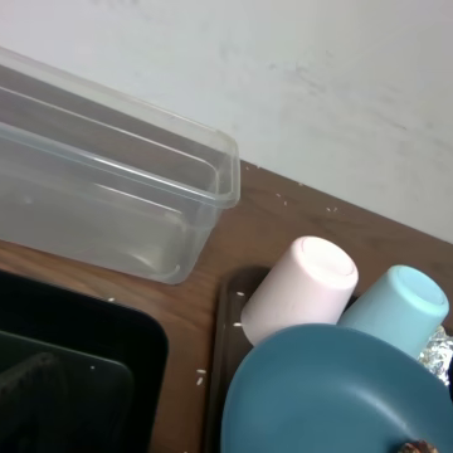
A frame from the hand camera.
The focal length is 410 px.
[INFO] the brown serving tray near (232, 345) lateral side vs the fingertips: left
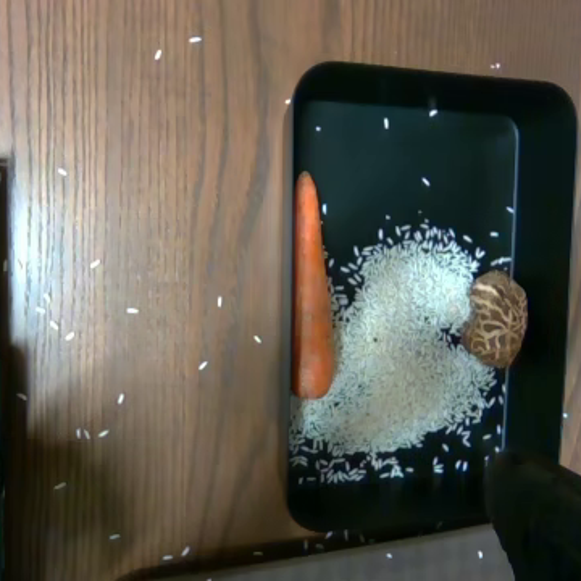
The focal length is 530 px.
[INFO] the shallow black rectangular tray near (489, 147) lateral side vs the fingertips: right
